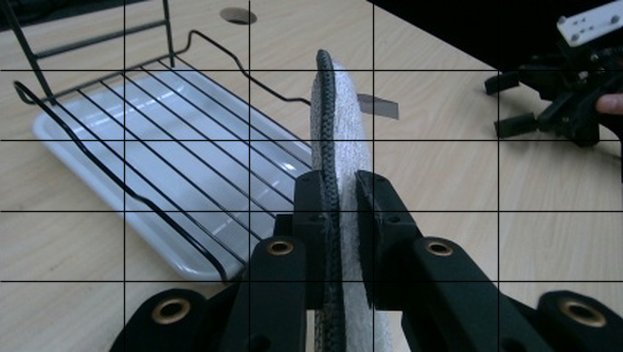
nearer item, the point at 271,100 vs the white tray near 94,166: the white tray near 94,166
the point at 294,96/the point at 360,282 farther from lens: the point at 294,96
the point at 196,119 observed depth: 11.1 inches
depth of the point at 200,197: 9.3 inches
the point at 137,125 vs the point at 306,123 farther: the point at 306,123
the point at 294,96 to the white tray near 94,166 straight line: 8.1 inches
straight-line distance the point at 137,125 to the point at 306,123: 6.0 inches
